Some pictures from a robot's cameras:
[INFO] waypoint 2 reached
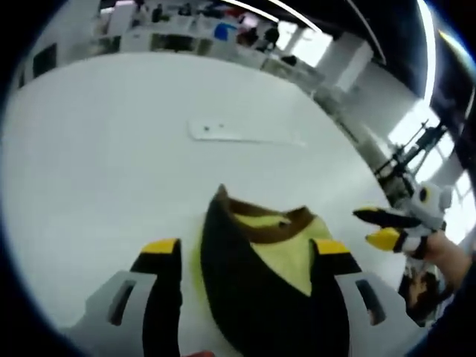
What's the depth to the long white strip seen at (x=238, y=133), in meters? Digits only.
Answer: 0.30
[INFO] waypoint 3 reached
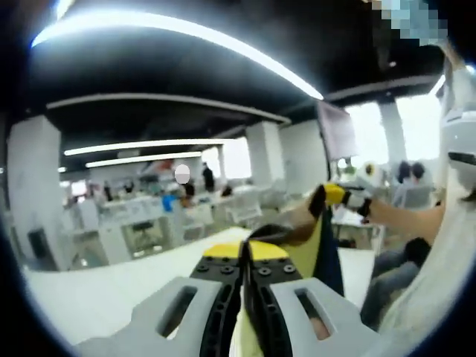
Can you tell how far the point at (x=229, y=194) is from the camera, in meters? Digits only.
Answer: 3.29
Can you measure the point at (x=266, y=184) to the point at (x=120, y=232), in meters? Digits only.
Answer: 3.93
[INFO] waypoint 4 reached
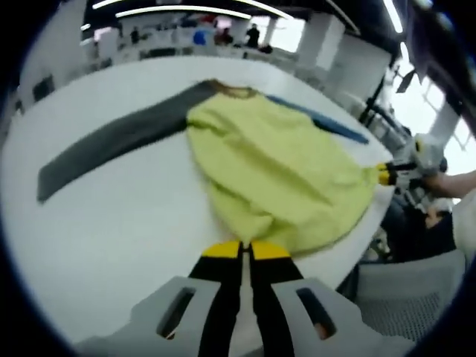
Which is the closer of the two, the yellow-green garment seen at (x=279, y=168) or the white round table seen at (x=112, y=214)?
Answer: white round table
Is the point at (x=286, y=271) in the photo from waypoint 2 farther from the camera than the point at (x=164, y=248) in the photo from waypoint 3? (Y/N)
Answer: N
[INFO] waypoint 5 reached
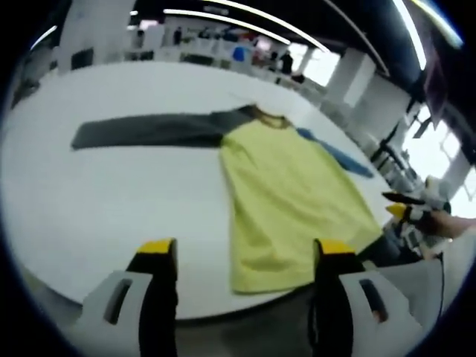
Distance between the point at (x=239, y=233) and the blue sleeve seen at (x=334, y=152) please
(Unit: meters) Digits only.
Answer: 0.45
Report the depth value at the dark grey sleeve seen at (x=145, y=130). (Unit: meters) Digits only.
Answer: 0.24
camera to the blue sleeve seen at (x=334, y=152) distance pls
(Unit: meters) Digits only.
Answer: 0.47
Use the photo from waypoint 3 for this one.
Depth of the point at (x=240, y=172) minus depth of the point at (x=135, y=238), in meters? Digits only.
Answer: 4.00
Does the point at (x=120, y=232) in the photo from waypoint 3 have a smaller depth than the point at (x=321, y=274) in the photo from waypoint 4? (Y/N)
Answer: N
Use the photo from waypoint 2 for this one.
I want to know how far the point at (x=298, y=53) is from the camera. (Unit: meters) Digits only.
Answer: 4.66
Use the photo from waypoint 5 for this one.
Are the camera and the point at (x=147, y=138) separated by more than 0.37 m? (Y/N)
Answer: N
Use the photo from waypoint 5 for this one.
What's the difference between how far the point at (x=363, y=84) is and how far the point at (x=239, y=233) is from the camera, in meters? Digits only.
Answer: 2.80
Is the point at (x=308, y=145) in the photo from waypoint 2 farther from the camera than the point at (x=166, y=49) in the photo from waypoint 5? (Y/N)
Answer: N
